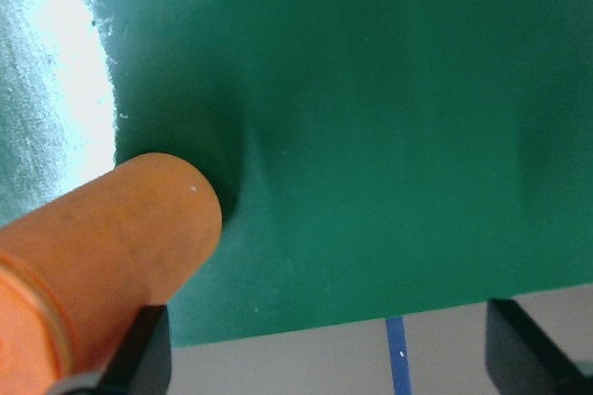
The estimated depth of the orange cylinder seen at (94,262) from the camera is 13 centimeters.
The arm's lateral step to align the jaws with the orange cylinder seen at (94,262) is 6 centimeters left.
